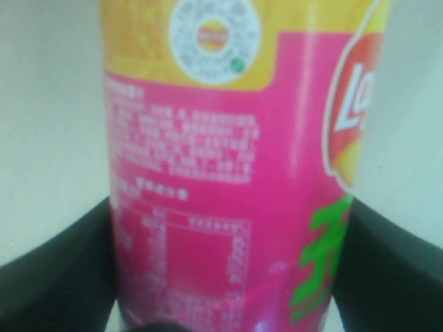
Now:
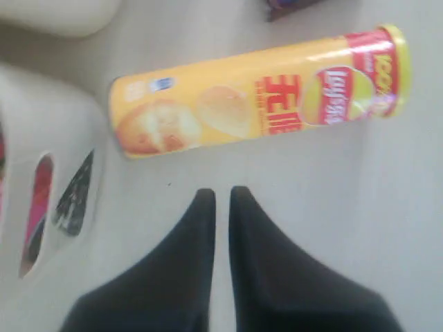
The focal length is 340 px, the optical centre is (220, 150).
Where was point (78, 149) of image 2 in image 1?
out of view
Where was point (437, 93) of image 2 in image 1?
out of view
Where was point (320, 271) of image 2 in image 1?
on the gripper
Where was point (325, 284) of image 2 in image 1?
on the gripper
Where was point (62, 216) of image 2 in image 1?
out of view
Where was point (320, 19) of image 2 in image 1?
out of view
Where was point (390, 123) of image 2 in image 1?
out of view
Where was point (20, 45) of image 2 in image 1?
out of view
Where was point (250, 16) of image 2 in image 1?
out of view
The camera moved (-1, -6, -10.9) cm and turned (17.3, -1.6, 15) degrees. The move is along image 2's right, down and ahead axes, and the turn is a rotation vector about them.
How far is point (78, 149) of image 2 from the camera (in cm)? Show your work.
In image 1: out of view, so can't triangulate
Estimated depth ≈ 27.2 cm
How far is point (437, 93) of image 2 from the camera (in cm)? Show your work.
In image 1: out of view, so can't triangulate
Estimated depth ≈ 29.2 cm
